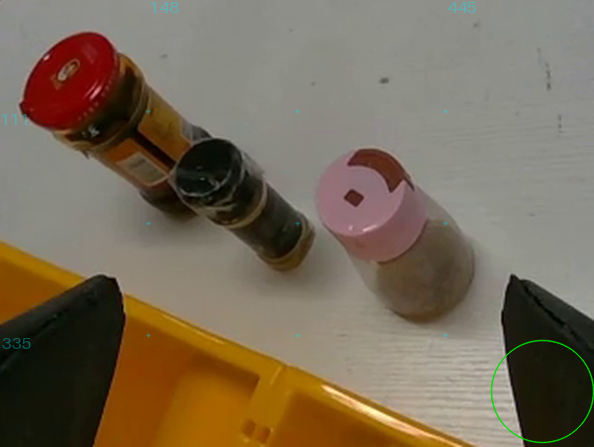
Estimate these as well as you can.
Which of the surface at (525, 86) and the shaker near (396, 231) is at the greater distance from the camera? It's the surface at (525, 86).
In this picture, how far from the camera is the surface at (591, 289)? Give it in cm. Looks like 37.7 cm.
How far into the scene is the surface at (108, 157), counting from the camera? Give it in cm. That's 45.4 cm.
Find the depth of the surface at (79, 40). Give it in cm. Close to 43.3 cm.
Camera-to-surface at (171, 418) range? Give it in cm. I'd estimate 45.5 cm.
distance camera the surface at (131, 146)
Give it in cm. About 45.0 cm from the camera.
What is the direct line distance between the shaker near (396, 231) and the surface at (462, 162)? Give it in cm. 12.9 cm
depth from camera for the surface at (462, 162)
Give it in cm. It's about 44.2 cm away.
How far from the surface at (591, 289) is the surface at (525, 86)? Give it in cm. Estimated: 14.1 cm.
